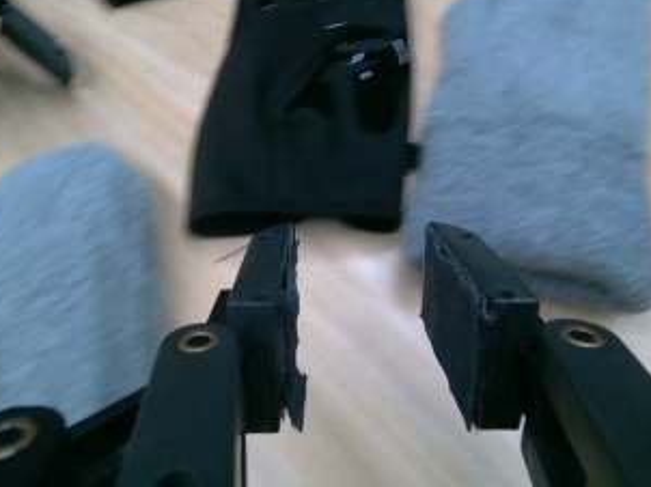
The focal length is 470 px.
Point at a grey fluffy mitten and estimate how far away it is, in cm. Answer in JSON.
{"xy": [531, 169], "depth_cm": 16.5}
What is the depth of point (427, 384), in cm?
16.2
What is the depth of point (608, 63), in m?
0.188
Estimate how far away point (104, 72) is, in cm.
25.3
